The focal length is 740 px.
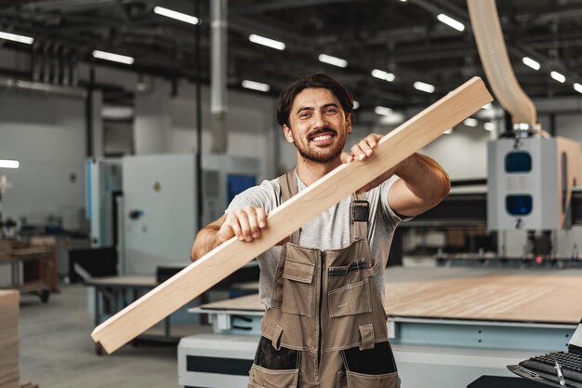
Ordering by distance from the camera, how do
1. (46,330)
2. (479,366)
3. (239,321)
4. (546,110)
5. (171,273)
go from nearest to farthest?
(479,366)
(239,321)
(171,273)
(46,330)
(546,110)

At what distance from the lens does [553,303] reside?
303cm

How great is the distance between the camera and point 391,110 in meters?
17.5

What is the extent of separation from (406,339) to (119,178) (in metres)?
5.85

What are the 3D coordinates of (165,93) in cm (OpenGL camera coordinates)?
(-239, 192, -1412)

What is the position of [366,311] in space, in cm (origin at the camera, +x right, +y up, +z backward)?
(18, -28, -176)

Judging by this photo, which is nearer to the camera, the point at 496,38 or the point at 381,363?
the point at 381,363

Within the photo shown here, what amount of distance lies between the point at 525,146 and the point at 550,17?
6.03 m

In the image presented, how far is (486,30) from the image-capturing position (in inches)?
129

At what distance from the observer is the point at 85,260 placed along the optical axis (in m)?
6.77

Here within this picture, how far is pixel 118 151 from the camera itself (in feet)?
52.1

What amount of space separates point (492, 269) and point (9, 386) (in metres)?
2.95

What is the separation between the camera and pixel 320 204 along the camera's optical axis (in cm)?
144

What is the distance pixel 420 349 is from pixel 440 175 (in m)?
1.23

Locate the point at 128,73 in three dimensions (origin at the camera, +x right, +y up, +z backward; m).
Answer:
(-3.02, 2.25, -13.74)

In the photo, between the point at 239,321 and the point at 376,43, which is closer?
the point at 239,321

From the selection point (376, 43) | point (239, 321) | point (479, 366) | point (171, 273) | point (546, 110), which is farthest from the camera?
point (546, 110)

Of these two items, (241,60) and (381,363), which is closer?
(381,363)

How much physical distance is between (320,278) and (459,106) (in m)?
0.55

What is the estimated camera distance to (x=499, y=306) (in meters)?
3.00

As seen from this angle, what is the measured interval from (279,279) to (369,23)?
9.61 meters

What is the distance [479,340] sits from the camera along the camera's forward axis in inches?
111

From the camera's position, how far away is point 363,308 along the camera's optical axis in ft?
5.77
